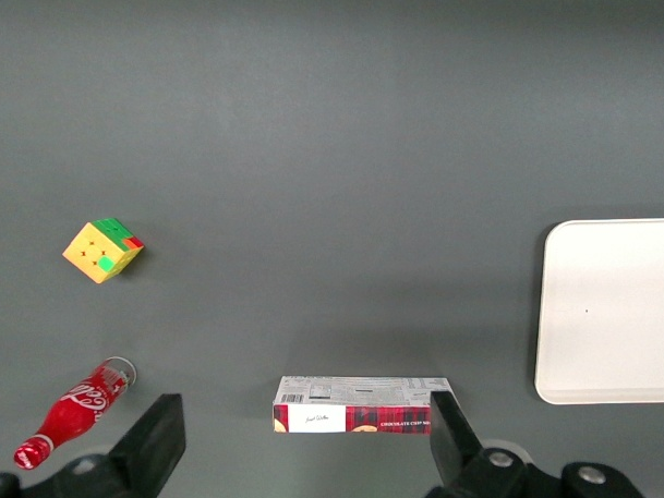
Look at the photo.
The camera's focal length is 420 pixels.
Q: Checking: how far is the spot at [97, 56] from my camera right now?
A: around 531 millimetres
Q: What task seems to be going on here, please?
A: A robot gripper appears to be positioned over a surface with a few objects, perhaps getting ready to pick one up.
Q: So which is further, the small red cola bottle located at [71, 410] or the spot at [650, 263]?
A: the spot at [650, 263]
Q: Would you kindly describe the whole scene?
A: A plain grey surface holds a yellow and green puzzle cube, a red bottle with a white logo, a box with a red plaid pattern, and a white rectangular tray at the right edge. Two black gripper fingers reach in from the bottom of the view. Most of the surface is empty.
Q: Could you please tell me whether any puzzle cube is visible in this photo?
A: Yes, there is one.
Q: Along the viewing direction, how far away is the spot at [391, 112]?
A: around 538 millimetres
